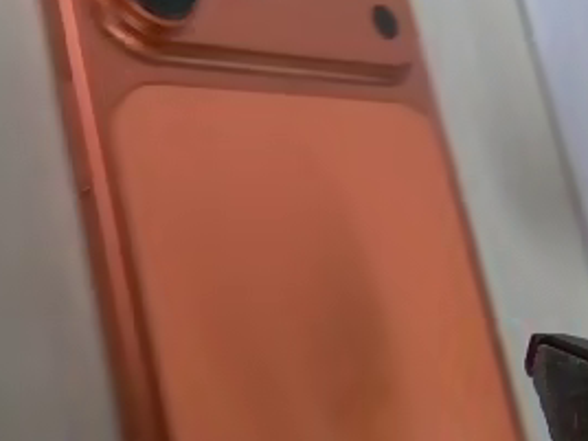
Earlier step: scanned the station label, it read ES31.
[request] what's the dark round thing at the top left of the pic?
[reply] A camera lens
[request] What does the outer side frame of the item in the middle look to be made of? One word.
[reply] Metal
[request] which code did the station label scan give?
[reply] ES31
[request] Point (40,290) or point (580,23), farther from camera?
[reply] Point (580,23)
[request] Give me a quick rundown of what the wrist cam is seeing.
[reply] A close, slightly blurry view of the back of an orange phone, tilted in the frame with its camera section at the top. It sits against a pale grey-white background. A dark piece, probably part of the gripper, pokes in at the lower right edge.
